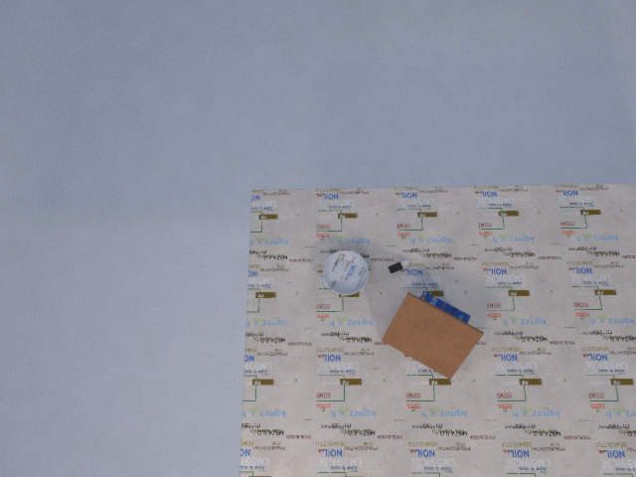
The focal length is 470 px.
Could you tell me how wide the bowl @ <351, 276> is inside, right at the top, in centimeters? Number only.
9.0
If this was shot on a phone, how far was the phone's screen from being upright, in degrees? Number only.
73
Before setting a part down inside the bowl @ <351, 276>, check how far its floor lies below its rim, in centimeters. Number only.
2.0
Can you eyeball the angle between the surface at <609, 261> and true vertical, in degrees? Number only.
90
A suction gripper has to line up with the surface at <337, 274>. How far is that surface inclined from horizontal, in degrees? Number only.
0
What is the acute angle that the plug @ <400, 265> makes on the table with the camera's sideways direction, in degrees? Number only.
22
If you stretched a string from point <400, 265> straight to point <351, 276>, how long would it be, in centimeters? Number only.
10.4
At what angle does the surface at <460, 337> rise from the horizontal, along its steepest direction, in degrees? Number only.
46
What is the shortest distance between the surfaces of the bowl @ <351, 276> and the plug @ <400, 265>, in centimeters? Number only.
4.5
